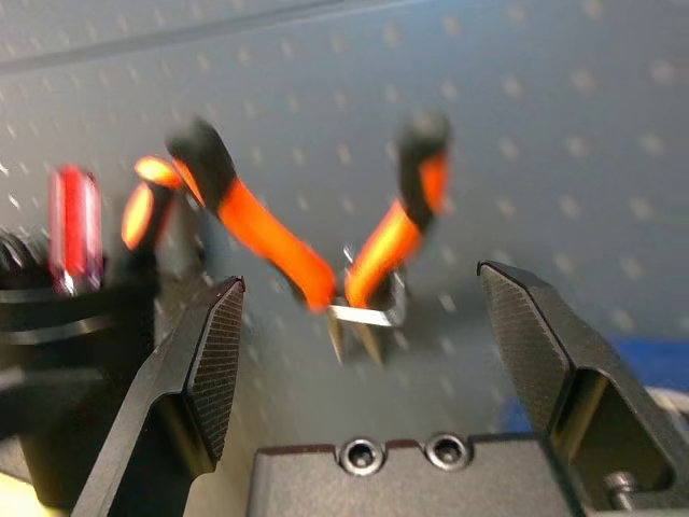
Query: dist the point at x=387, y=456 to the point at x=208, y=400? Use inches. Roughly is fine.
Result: Around 2 inches.
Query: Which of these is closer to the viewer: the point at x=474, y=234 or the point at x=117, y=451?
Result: The point at x=117, y=451 is closer.
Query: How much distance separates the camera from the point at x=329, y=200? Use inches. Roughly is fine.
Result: Its depth is about 9 inches.
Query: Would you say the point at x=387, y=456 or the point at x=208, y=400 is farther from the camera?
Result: I'd go with the point at x=208, y=400.
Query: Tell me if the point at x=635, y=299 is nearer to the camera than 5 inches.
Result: no
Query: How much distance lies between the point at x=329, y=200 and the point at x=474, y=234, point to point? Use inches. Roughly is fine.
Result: The distance is about 3 inches.
